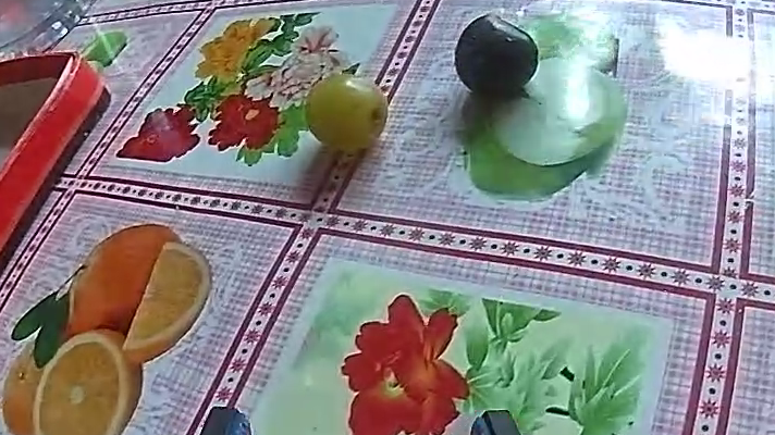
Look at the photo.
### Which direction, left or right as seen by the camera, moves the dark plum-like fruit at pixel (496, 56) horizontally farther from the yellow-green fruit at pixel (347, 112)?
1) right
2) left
1)

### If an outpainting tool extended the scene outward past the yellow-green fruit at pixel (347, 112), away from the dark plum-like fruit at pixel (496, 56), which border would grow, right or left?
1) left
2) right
1)

